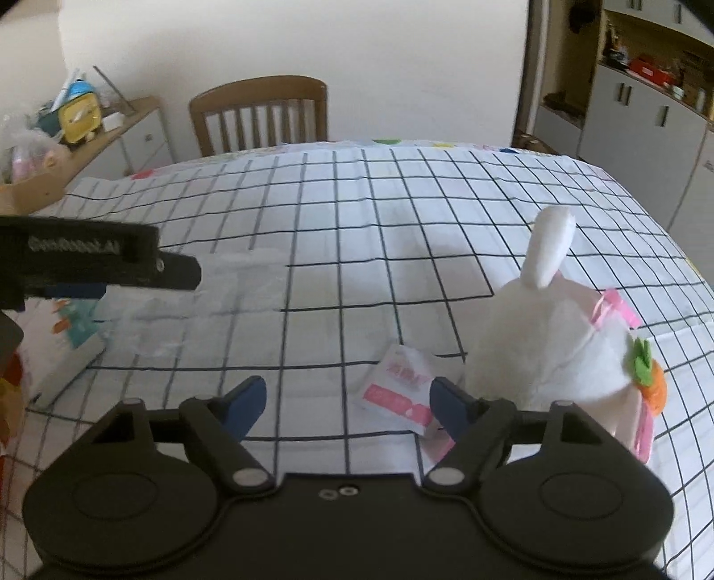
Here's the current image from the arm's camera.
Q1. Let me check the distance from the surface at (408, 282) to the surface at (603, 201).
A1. 0.345 m

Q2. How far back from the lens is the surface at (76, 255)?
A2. 0.081 m

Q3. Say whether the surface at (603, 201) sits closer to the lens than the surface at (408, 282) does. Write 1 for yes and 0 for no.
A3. 0

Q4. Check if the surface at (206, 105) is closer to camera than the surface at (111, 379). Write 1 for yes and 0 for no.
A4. 0

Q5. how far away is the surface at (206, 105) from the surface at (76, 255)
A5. 1.012 m

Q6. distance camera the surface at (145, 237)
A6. 0.098 m

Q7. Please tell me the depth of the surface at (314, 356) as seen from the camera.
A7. 0.206 m

